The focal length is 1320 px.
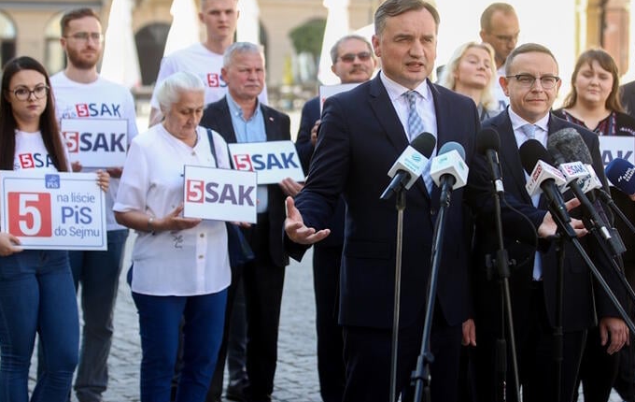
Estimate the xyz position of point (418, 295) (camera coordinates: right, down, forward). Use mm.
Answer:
(421, 394, 5470)

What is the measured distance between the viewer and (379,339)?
5.47 meters

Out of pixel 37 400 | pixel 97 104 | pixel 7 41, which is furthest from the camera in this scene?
pixel 7 41

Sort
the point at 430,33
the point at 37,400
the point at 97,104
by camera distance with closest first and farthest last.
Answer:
the point at 430,33 < the point at 37,400 < the point at 97,104

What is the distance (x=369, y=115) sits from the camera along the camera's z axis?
5491 millimetres

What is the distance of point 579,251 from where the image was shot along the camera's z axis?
15.8ft

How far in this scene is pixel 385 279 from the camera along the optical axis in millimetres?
5428

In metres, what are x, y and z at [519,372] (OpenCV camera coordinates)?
(0.94, 0.80, 6.12)

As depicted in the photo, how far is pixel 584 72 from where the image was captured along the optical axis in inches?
315

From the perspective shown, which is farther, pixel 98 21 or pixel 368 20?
pixel 368 20

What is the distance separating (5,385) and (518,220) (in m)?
3.01

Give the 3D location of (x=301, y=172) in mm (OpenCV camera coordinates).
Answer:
(-101, -175, 8111)

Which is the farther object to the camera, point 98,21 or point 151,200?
point 98,21

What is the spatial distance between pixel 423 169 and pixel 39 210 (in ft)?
9.44

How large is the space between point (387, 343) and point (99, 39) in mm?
3764

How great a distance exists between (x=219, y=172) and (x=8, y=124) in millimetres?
1177

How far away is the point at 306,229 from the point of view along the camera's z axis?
5208 millimetres

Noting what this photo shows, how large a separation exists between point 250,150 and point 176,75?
38.1 inches

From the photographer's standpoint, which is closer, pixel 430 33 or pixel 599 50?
pixel 430 33

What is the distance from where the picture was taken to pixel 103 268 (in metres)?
8.25

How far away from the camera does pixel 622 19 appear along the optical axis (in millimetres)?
28005

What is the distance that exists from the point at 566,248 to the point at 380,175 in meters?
1.11

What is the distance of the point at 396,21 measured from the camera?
536cm
